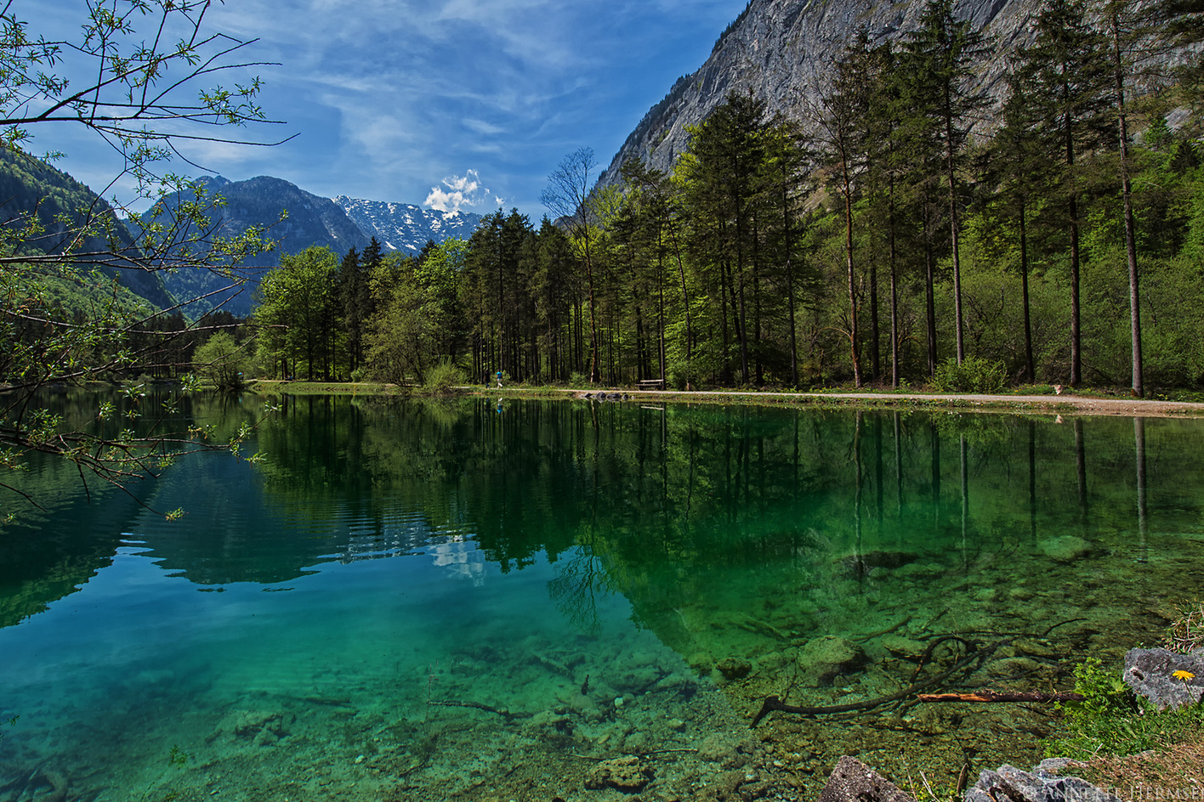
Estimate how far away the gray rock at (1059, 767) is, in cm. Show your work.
Edges: (1032, 769), (1086, 765)
Actual span ≈ 30.1 cm
Span in pixels = √((1086 − 1032)² + (769 − 765)²) = 54 px
Focal length ≈ 560 px
Distance from the camera = focal length × actual span / span in pixels = 560 × 30.1 / 54 = 312.1 cm
